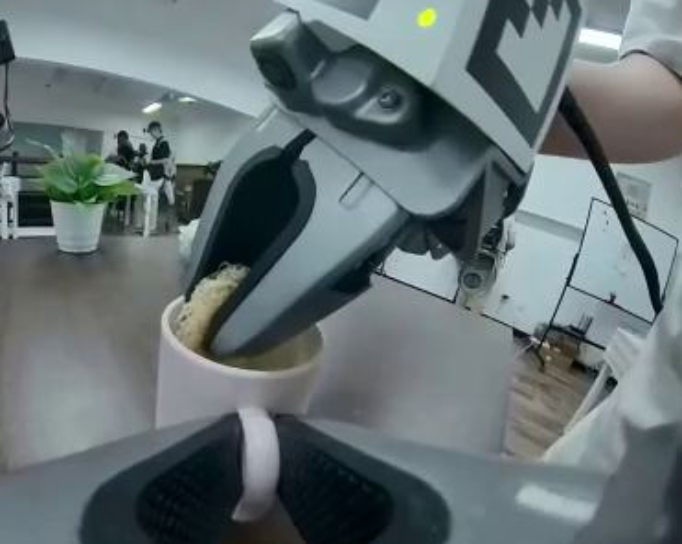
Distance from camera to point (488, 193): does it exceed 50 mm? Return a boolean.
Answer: True
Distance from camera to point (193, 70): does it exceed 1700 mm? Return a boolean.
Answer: True
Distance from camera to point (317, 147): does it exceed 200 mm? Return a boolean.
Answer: False
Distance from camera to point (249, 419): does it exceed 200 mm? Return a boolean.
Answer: False
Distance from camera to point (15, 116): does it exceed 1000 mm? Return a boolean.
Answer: True
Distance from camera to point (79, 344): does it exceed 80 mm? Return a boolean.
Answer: True
